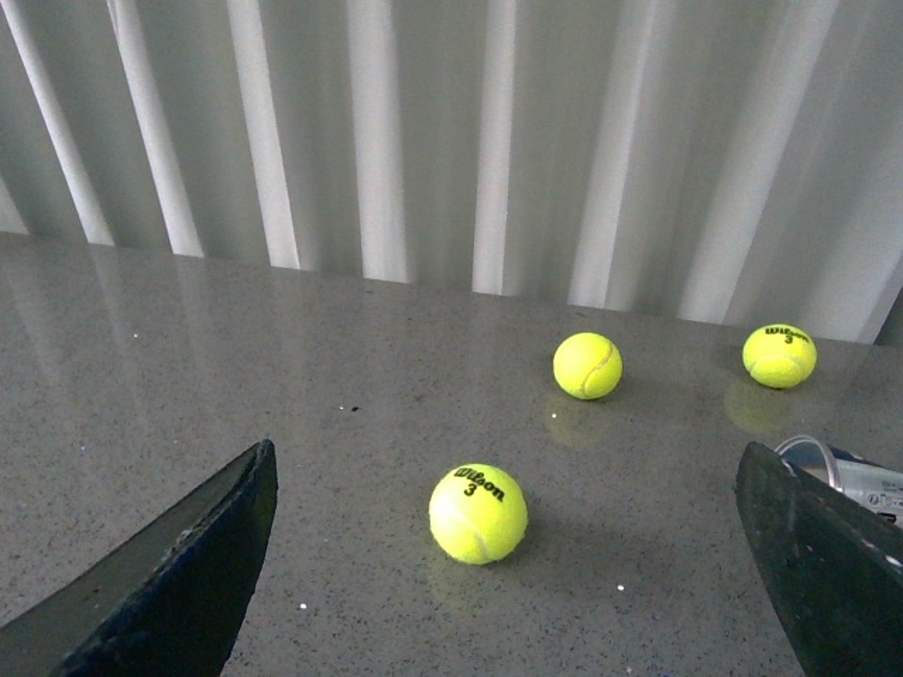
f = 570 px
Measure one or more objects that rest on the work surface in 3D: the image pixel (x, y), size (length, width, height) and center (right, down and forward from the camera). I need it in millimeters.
yellow tennis ball: [479, 514], [64, 46, 57], [18, 127, 380] mm

